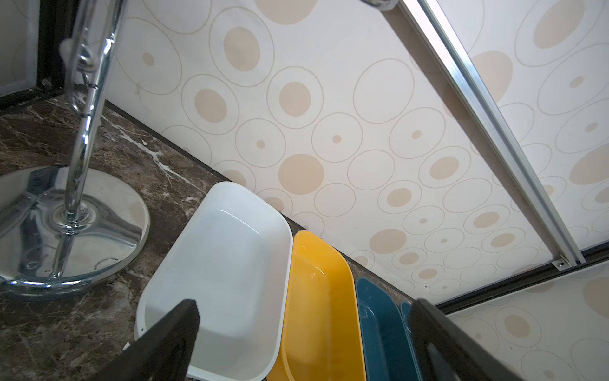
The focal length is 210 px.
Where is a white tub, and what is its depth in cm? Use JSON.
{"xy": [225, 265], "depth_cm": 34.3}
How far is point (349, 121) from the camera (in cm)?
41.6
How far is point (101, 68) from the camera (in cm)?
15.1
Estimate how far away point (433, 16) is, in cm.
28.7
